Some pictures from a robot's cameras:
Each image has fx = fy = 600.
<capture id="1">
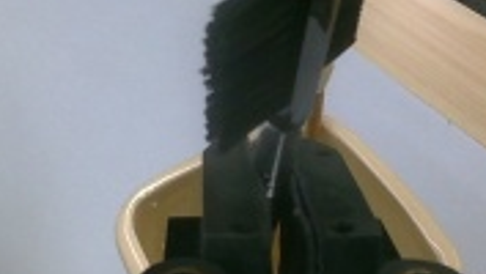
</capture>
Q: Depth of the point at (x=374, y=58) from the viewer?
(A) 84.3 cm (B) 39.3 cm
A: B
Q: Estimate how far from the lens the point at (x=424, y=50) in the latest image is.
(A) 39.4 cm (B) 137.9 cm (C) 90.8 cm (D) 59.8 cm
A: A
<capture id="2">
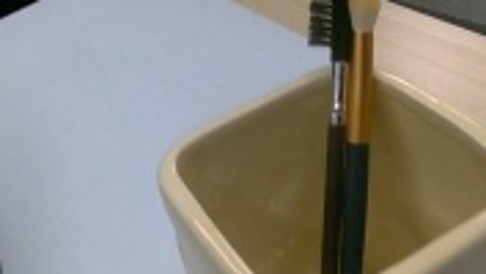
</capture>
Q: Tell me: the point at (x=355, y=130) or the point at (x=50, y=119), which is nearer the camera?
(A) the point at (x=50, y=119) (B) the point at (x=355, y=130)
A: B
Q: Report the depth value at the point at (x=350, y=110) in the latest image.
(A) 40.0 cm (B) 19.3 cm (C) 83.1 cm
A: B
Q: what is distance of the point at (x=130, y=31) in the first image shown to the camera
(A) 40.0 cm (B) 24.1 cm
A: A
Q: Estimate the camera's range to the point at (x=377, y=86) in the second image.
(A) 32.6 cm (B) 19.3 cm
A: B
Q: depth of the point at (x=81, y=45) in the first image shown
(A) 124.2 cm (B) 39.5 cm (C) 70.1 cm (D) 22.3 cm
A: B
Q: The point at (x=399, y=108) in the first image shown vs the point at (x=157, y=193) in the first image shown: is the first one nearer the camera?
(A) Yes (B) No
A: B
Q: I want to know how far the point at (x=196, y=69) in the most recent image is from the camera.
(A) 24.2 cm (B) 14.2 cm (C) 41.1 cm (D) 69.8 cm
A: C
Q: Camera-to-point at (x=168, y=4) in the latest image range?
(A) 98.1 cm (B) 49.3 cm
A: B
